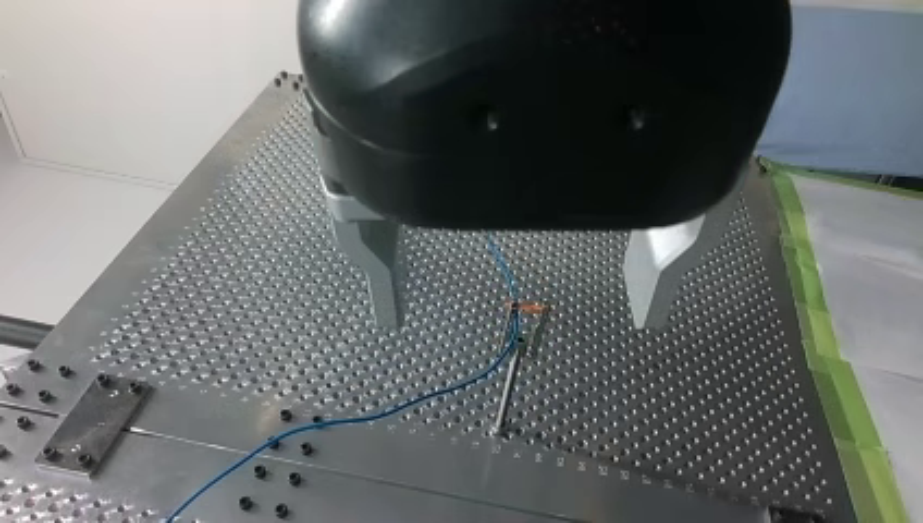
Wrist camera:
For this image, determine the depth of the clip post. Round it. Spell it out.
sixty centimetres
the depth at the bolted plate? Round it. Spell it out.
fifty-eight centimetres
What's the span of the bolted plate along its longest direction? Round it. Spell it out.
nine centimetres
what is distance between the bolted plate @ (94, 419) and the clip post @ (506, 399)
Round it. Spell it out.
thirty-six centimetres
